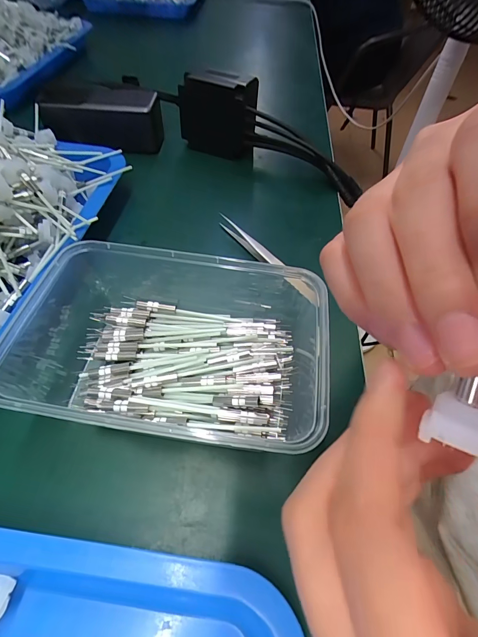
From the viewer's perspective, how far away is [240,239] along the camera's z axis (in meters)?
0.31

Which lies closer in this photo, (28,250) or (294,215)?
(28,250)

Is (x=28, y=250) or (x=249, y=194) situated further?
(x=249, y=194)

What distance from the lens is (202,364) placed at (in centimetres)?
21.9

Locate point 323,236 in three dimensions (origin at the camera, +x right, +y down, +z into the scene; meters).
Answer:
(0.083, -0.080, 0.328)

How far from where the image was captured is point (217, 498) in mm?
189

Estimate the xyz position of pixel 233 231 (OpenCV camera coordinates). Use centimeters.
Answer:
(-0.5, -8.2, 31.8)

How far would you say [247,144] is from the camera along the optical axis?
15.33 inches

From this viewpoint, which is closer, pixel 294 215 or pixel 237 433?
pixel 237 433

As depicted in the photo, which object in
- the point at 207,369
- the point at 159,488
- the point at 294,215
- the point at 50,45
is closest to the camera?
the point at 159,488

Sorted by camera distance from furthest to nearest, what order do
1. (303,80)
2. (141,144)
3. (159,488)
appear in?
1. (303,80)
2. (141,144)
3. (159,488)

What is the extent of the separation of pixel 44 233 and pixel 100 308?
7.3 centimetres

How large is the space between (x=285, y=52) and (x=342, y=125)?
123.5cm

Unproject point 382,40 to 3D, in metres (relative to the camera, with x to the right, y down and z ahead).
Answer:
(0.568, -1.105, 1.338)

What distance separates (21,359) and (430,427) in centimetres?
25.8

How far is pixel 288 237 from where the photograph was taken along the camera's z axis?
0.33 meters

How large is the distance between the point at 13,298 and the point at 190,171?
0.834 feet

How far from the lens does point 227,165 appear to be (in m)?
0.41

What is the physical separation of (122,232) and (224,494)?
0.24 meters

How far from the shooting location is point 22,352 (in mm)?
247

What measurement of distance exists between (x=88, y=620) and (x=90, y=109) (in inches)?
16.95

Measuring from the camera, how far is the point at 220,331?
232mm

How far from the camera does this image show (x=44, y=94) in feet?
1.26
